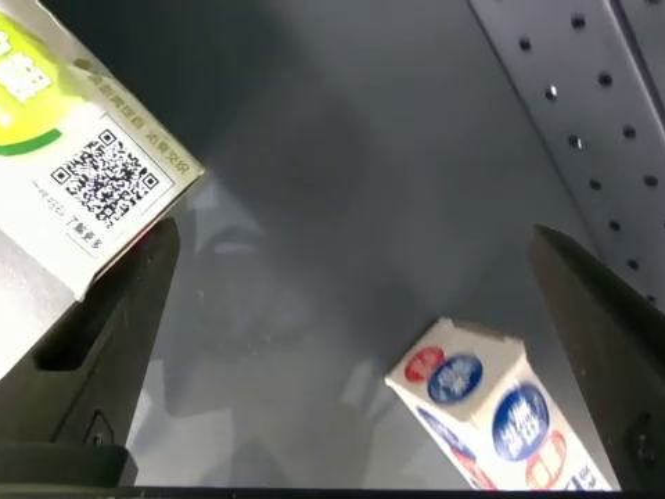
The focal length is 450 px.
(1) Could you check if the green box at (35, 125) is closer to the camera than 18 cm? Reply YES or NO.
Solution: YES
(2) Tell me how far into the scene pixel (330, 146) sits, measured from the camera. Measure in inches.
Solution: approx. 6.7 in
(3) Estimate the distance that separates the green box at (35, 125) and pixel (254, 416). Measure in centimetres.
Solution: approx. 11.7 cm
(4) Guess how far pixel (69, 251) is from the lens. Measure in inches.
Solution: approx. 3.6 in
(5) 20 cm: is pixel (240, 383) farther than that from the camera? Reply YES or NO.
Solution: NO
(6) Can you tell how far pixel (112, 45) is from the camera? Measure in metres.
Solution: approx. 0.137 m
